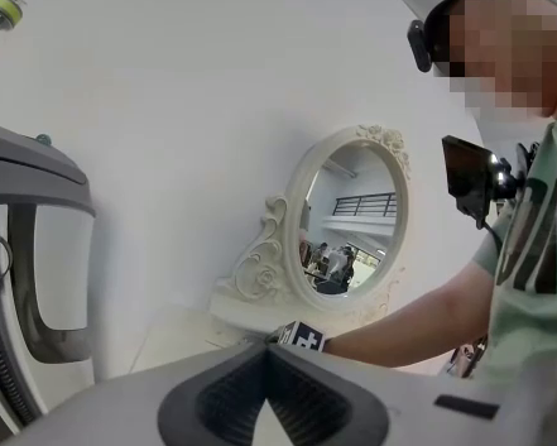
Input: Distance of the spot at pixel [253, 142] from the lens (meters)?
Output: 0.547
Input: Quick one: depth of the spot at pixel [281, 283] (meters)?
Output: 0.563
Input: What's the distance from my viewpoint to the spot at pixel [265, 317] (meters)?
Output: 0.499
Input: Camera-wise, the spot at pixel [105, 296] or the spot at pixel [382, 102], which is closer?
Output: spot at pixel [105, 296]
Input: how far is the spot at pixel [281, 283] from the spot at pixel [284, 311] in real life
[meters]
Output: 0.099
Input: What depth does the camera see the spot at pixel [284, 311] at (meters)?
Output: 0.571
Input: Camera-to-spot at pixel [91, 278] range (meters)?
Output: 0.412
